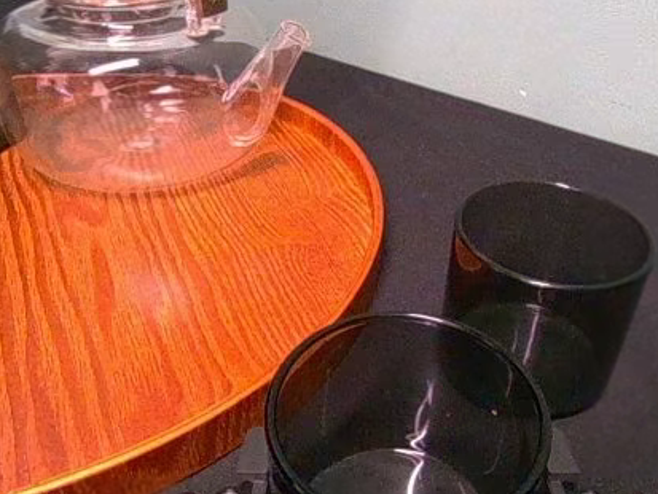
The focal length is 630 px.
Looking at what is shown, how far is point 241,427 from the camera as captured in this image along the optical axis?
200mm

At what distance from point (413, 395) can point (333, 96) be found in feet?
1.010

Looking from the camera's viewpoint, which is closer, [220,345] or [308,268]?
[220,345]

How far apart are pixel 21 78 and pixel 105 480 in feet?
0.689

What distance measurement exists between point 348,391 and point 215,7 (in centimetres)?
19.8

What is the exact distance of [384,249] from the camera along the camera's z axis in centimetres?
29.3

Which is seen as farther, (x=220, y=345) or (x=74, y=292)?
(x=74, y=292)

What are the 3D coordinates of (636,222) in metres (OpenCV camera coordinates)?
(0.105, -0.009, 0.206)

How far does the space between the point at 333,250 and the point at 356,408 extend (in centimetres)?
10.8

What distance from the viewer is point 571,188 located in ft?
0.738

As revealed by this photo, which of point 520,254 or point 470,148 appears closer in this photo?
point 520,254

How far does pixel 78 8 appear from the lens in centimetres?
29.7

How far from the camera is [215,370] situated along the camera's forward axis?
22.5 cm

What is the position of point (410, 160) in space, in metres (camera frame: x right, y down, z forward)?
(0.048, -0.051, 0.368)

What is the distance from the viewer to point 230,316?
0.249 metres

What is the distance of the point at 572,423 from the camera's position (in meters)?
0.206

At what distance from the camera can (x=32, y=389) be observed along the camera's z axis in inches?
8.66
